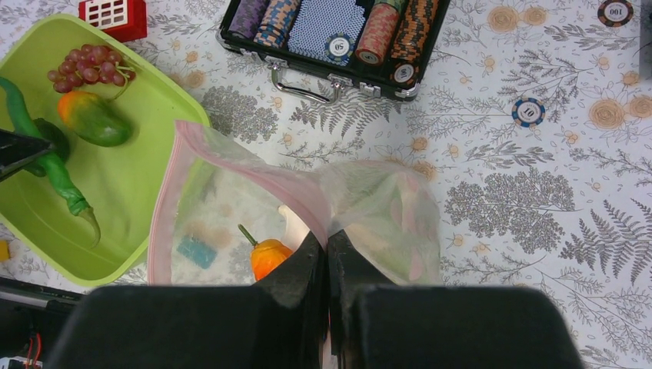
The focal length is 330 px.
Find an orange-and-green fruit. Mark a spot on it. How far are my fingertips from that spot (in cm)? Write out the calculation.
Where the fingertips would meet: at (327, 229), depth ~ 14.9 cm
Orange-and-green fruit: at (91, 118), depth ~ 46.6 cm
Forward = object depth - fingertip depth = 46.6 - 14.9 = 31.7 cm
Right of the fingertips ~ -33.6 cm
Down from the fingertips ~ -11.7 cm
Distance = sqrt(forward**2 + right**2 + down**2) = sqrt(31.7**2 + (-33.6)**2 + (-11.7)**2) = 47.7 cm
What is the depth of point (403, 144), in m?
0.449
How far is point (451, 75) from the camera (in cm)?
45.2
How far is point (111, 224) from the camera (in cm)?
49.5
